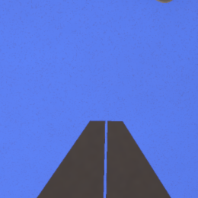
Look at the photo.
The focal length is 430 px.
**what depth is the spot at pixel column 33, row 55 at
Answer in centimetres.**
46.1 centimetres

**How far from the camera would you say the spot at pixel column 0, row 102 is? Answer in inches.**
19.5 inches

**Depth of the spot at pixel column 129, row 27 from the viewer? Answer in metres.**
0.438 metres

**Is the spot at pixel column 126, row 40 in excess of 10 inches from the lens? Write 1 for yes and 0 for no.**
1

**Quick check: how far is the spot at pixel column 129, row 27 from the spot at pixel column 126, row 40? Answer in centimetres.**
1.5 centimetres

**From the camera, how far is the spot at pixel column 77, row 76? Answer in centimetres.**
47.3 centimetres

